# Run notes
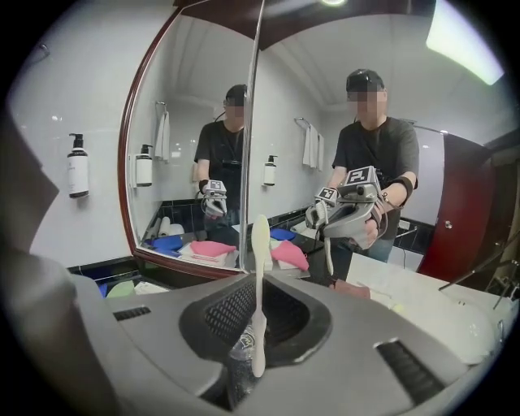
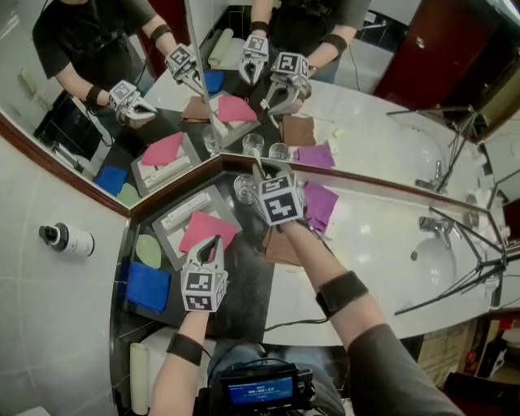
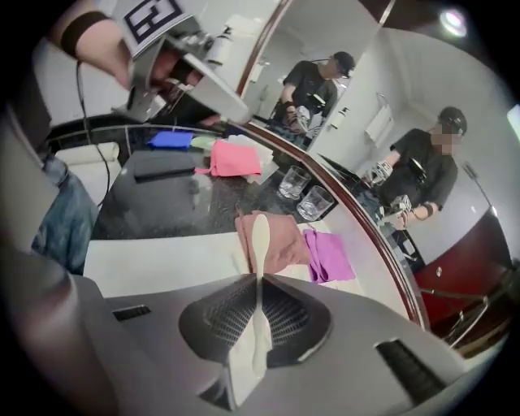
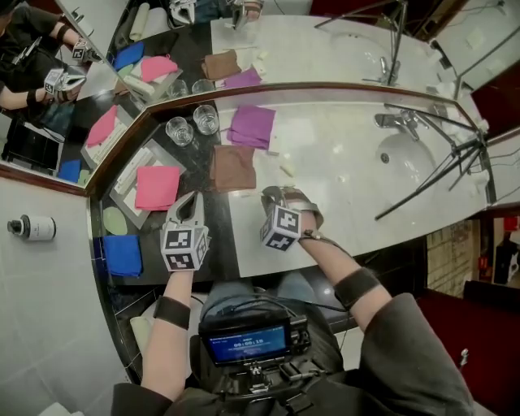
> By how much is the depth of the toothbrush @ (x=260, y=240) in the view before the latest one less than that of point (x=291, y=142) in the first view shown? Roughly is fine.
70 cm
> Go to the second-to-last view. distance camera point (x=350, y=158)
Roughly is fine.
About 107 cm
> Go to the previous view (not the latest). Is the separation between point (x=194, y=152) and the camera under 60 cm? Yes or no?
Yes
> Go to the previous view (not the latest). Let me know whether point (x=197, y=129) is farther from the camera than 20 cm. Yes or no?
Yes
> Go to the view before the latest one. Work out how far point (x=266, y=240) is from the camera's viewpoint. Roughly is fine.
About 11 cm
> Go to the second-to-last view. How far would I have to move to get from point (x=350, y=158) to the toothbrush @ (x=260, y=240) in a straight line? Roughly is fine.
About 147 cm
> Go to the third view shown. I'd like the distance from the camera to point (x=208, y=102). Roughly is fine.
About 10 cm
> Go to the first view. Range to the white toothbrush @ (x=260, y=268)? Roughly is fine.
About 10 cm
